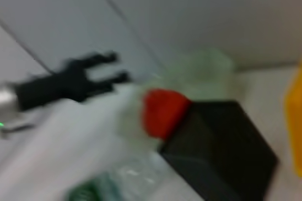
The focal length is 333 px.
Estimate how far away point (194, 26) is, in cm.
56.2
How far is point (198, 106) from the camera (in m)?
0.381
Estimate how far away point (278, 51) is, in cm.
50.1
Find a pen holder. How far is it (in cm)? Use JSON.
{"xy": [225, 151], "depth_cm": 32.7}
